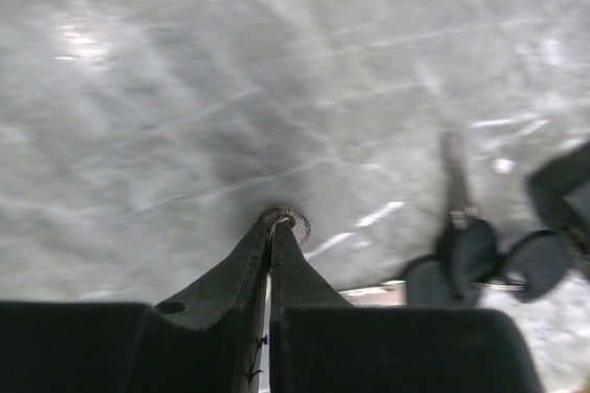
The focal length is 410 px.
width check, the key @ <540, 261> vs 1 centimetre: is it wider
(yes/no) yes
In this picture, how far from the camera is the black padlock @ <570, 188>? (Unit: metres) Along the camera's viewing axis, the black padlock @ <570, 188> is 0.142 metres out.
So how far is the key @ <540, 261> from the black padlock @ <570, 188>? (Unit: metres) The black padlock @ <570, 188> lies at a distance from the key @ <540, 261> of about 0.030 metres.
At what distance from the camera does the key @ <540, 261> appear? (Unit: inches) From the lens, the key @ <540, 261> is about 6.0 inches away.
